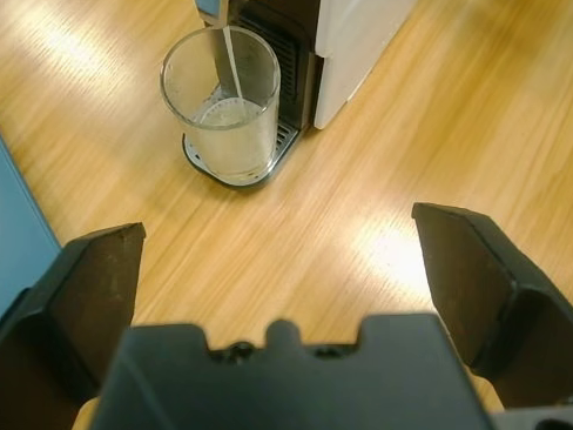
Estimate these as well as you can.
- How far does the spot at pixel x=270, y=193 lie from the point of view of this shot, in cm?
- About 31.3 cm from the camera.
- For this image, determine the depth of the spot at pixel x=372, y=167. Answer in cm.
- Close to 32.3 cm.
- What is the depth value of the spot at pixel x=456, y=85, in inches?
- About 13.9 in.
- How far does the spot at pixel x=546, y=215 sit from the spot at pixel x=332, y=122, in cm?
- I'd say 20.5 cm.
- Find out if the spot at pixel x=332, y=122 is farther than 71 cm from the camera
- No
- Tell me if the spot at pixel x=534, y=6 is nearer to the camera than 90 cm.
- Yes
